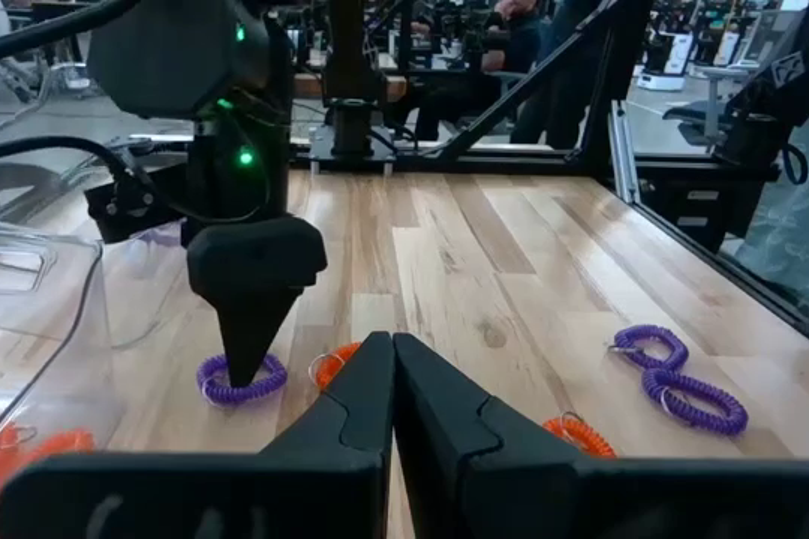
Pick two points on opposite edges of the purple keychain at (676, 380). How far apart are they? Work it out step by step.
Actual span ≈ 9.9 cm
Edge pixels: (627, 329), (728, 435)
Span in the image = √((728 - 627)² + (435 - 329)²) = 146 px
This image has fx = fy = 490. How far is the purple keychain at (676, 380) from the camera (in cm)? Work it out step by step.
Distance from the camera = focal length × actual span / span in the image = 490 × 9.9 / 146 = 33.2 cm
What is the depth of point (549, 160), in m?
0.71
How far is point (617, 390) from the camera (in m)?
0.31
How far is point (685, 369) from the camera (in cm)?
33.5
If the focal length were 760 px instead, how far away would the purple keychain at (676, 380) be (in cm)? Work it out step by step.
Distance from the camera = focal length × actual span / span in the image = 760 × 9.9 / 146 = 51.5 cm
